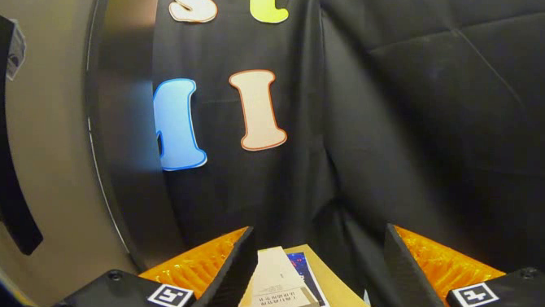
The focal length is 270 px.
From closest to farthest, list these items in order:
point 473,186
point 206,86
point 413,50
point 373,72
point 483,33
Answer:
point 483,33
point 473,186
point 413,50
point 373,72
point 206,86

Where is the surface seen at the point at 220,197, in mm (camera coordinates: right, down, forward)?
(-180, 170, 855)

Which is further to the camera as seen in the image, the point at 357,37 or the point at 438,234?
the point at 357,37

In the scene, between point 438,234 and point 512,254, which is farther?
point 438,234

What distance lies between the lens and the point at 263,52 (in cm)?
91.1

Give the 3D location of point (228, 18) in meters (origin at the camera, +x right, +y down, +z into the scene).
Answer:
(-0.190, -0.569, 0.853)

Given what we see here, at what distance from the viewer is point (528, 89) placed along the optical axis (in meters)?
0.304

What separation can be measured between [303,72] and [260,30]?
0.259 m

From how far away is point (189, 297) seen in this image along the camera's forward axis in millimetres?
79

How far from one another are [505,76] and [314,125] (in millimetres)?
700

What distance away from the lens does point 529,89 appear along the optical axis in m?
0.303

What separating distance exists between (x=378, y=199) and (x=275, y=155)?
1.306 ft

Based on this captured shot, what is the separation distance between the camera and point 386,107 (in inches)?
27.54

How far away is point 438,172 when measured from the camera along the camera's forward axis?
566 mm

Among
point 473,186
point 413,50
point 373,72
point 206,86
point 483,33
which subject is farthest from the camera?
point 206,86

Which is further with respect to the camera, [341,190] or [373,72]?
[341,190]

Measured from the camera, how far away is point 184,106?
2.397ft

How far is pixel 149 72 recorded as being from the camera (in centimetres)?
51.5

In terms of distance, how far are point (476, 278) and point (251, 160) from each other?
0.844 metres

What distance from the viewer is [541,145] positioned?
300mm

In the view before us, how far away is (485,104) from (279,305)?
0.658 m

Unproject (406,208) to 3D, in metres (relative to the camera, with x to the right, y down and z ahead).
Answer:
(0.383, 0.195, 0.675)

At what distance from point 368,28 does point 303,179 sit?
2.150ft
